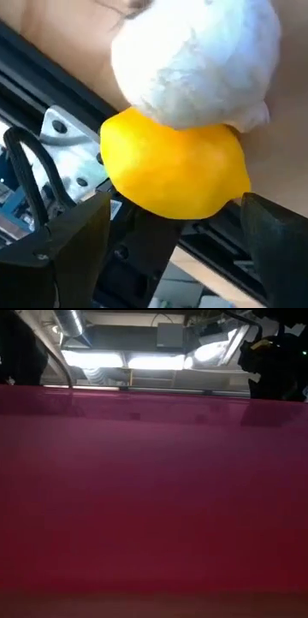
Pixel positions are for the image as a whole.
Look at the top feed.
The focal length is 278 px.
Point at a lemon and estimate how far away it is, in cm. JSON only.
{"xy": [175, 171], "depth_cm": 10.3}
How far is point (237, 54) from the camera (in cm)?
6.4
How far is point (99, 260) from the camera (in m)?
0.100
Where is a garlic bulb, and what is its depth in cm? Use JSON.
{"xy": [195, 59], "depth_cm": 6.4}
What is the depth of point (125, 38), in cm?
7.7
